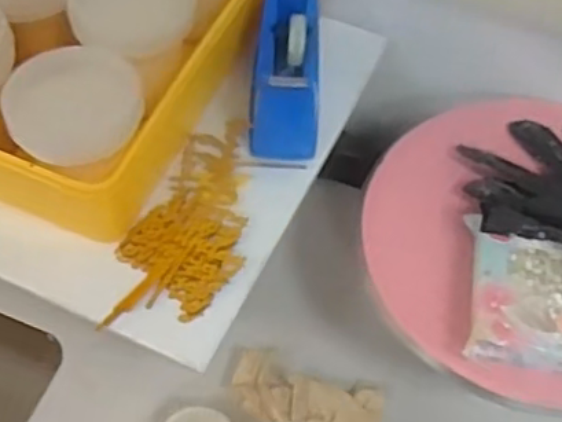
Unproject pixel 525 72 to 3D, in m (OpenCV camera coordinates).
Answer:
(0.231, -0.131, 0.799)

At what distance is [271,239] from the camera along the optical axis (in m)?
0.645

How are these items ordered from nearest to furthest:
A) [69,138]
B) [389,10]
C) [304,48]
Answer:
[69,138]
[304,48]
[389,10]

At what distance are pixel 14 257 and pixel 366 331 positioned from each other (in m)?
0.349

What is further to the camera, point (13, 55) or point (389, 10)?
point (389, 10)

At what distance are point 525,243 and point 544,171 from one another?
0.090 metres

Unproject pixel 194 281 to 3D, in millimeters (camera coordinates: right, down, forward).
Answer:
(-70, 57, 625)

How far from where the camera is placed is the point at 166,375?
713 mm

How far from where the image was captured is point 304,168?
69.0 centimetres

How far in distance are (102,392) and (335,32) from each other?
1.296 ft

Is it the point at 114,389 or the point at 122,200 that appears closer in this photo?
the point at 122,200

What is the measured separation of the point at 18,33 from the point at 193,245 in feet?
0.744

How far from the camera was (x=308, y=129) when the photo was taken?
691 mm

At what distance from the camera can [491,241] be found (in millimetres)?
639

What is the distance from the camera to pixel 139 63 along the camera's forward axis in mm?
620

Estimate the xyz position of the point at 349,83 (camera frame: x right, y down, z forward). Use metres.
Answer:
(0.062, -0.118, 0.762)

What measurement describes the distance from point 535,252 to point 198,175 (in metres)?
0.278

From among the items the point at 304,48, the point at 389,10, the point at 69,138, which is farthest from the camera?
the point at 389,10

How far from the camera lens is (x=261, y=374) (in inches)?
28.66

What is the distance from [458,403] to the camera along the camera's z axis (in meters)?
0.760

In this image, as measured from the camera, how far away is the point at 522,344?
59.6 centimetres

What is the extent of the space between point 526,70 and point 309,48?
0.798ft

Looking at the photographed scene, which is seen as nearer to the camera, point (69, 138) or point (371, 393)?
point (69, 138)
